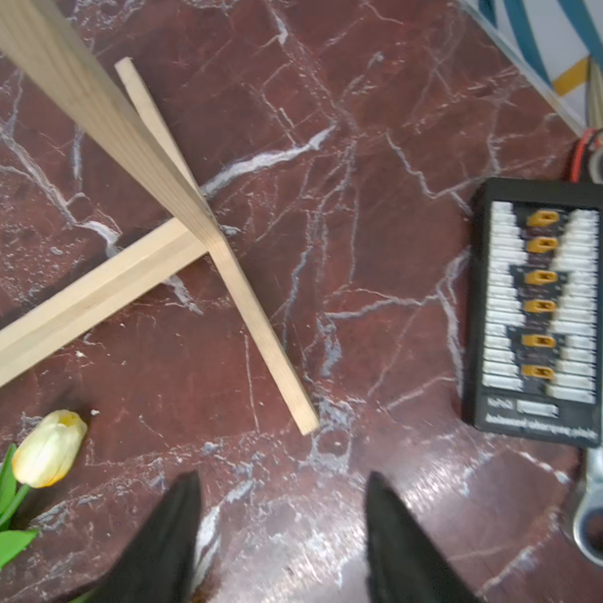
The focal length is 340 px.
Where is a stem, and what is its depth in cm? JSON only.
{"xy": [2, 522], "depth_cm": 22.5}
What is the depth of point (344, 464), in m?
0.217
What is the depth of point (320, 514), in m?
0.215
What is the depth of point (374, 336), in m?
0.225
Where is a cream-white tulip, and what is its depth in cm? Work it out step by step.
Location: (46, 453)
Endpoints: (30, 432), (70, 467)
Apparent span = sqrt((70 - 30)^2 + (467 - 432)^2) = 53 px
Physical span ≈ 3.3 cm
Depth = focal length * physical span / apparent span = 340 * 3.3 / 53 = 21.2 cm
